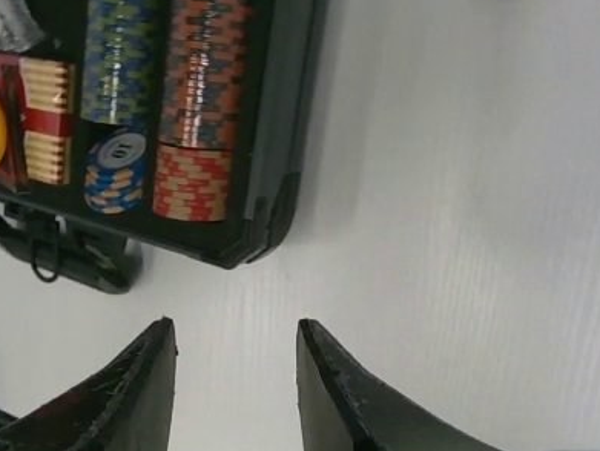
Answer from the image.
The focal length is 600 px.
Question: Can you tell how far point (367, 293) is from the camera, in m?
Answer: 0.313

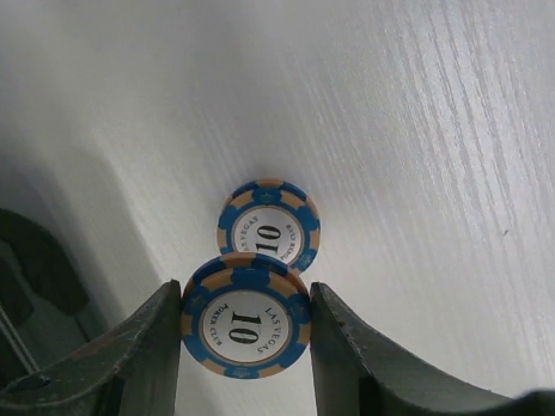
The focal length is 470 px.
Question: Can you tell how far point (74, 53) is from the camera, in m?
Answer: 0.164

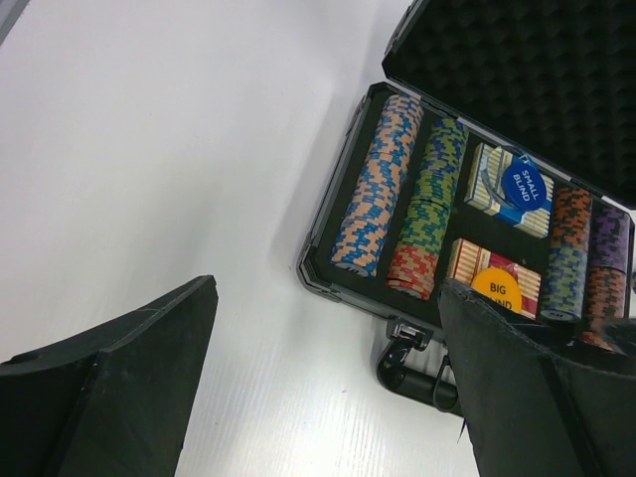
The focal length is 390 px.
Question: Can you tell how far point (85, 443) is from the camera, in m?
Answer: 0.072

